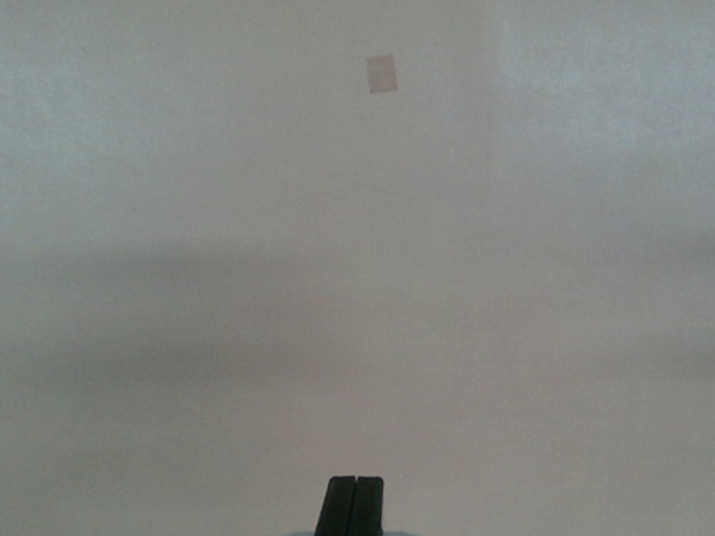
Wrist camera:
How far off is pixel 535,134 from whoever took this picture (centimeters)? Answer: About 48.7 centimeters.
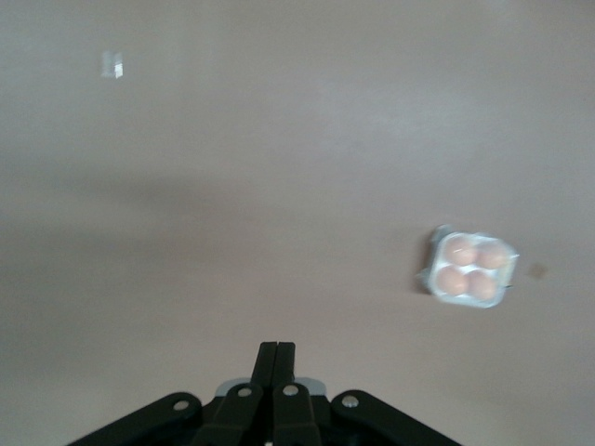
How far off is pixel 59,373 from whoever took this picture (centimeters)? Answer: About 52.9 centimeters.
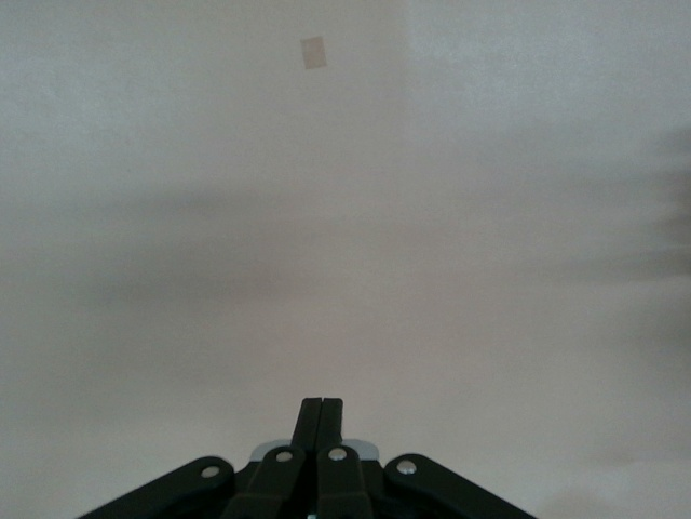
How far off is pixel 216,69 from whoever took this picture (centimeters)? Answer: About 44.8 centimeters.
